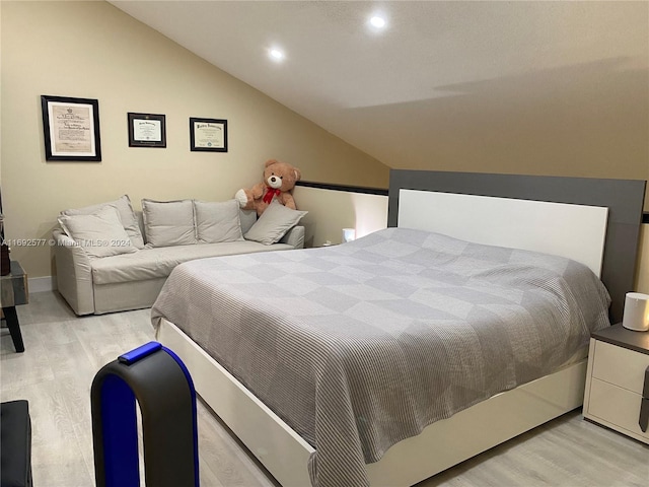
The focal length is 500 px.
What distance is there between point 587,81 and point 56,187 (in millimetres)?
4157

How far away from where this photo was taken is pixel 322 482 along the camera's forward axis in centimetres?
157

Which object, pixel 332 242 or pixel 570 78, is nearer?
pixel 570 78

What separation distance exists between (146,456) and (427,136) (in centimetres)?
387

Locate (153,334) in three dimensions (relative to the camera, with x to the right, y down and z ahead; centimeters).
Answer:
(-118, 63, 347)

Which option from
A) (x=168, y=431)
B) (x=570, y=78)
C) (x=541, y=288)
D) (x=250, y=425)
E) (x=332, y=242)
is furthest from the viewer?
(x=332, y=242)

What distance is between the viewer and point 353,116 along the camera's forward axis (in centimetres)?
493

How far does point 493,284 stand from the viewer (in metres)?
2.55

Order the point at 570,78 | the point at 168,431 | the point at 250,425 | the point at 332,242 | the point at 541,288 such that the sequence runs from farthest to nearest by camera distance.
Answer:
the point at 332,242 > the point at 570,78 > the point at 541,288 > the point at 250,425 > the point at 168,431

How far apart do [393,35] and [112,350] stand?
2694mm

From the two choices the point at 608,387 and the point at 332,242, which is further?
the point at 332,242

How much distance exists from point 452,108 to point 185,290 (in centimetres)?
250

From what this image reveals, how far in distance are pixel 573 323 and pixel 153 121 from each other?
400 centimetres

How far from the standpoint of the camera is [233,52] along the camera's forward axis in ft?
14.9

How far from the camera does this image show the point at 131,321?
12.2 ft

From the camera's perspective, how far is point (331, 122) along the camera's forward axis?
5398 mm

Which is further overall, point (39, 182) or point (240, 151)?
point (240, 151)

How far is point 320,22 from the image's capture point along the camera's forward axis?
3.43 meters

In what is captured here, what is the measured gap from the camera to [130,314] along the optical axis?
3.91 metres

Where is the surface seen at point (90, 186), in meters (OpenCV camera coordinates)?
(-2.11, -0.52, 4.54)

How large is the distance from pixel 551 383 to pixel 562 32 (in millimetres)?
1777

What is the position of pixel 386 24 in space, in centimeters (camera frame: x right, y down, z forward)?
(39, -137, 316)

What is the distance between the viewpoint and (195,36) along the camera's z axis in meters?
4.49
